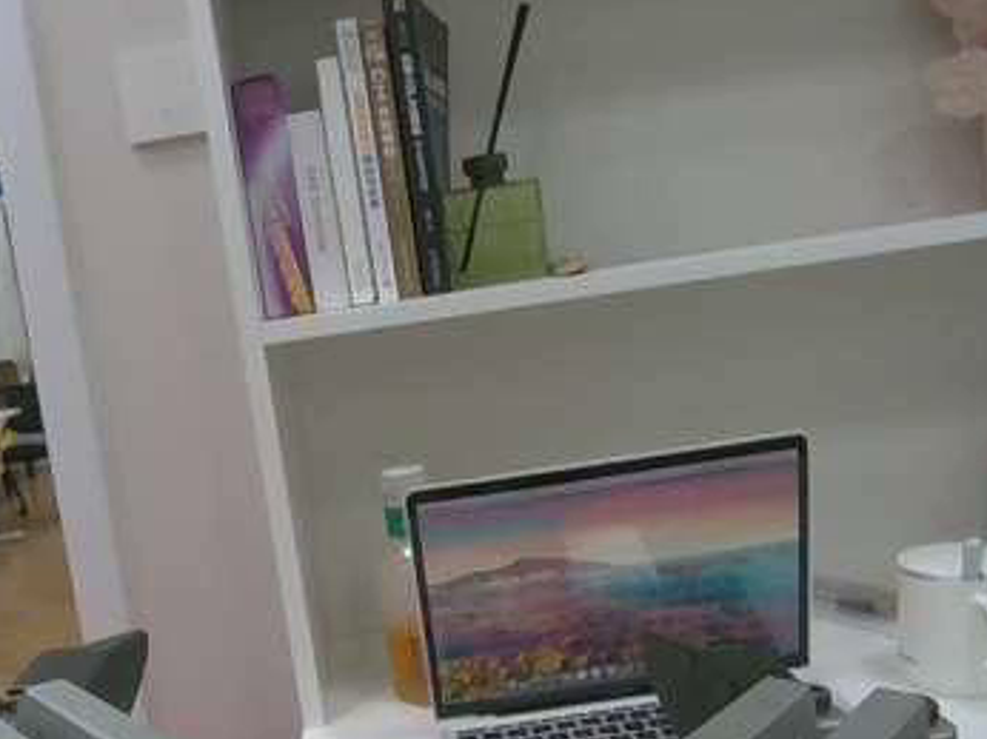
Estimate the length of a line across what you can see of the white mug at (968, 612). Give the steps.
Real size: about 11.2 cm
Edges: (966, 543), (971, 694)
Apparent size = sqrt((971 - 966)^2 + (694 - 543)^2) = 151 px
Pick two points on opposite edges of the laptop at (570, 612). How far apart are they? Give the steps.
Real size: about 29.6 cm
Edges: (425, 634), (809, 578)
Apparent size = sqrt((809 - 425)^2 + (634 - 578)^2) = 388 px
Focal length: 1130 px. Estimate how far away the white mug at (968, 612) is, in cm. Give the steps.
Depth = focal length * real size / apparent size = 1130 * 11.2 / 151 = 83.8 cm
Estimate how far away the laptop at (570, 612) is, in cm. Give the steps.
Depth = focal length * real size / apparent size = 1130 * 29.6 / 388 = 86.2 cm
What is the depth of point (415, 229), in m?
0.948
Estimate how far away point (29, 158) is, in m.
1.134
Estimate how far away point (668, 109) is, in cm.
111.3
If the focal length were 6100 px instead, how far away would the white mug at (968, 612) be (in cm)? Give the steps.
Depth = focal length * real size / apparent size = 6100 * 11.2 / 151 = 452.5 cm
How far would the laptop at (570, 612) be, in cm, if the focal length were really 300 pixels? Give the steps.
Depth = focal length * real size / apparent size = 300 * 29.6 / 388 = 22.9 cm
